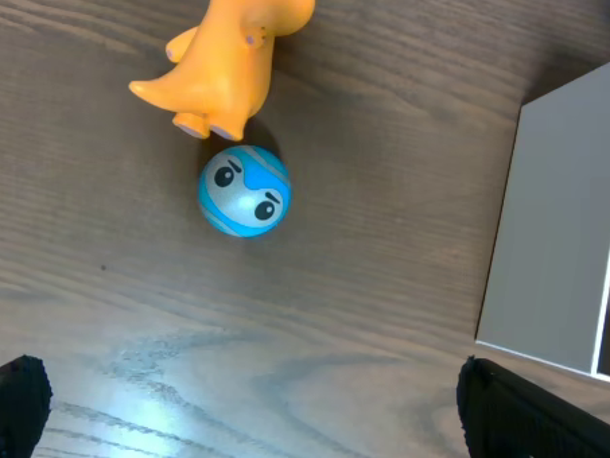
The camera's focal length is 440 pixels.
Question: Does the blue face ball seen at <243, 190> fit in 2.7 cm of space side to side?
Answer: No

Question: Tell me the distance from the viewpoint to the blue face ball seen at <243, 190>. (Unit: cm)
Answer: 25.4 cm

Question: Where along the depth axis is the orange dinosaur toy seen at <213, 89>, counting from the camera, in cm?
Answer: 26.0 cm

